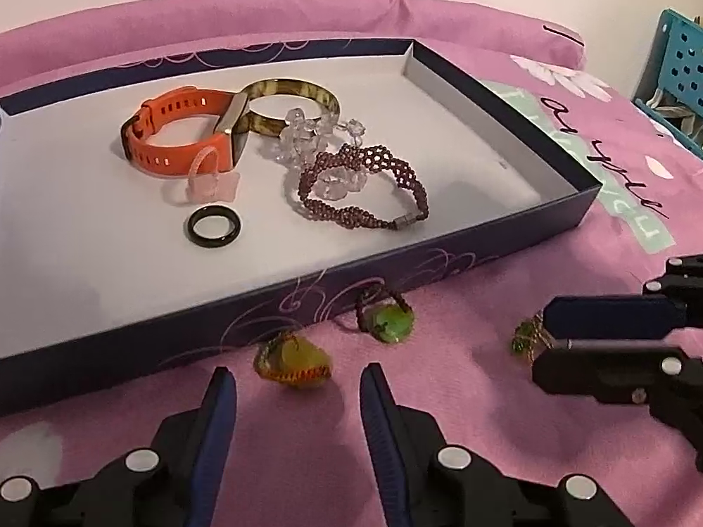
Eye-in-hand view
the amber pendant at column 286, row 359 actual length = 25 millimetres
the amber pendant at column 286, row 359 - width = 17 millimetres
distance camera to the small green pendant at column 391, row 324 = 150 millimetres
